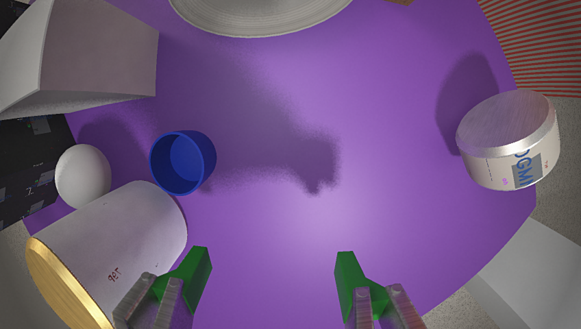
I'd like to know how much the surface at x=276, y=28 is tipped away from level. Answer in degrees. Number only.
24
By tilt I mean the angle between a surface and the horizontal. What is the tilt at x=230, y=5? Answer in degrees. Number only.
0
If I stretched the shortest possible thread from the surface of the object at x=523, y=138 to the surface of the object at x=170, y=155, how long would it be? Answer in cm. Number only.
16
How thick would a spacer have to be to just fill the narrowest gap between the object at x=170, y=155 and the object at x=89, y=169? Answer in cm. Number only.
5
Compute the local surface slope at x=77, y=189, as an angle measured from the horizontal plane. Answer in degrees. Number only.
39
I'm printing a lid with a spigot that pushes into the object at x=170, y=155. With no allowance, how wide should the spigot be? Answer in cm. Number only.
4
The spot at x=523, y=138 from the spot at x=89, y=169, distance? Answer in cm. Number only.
28
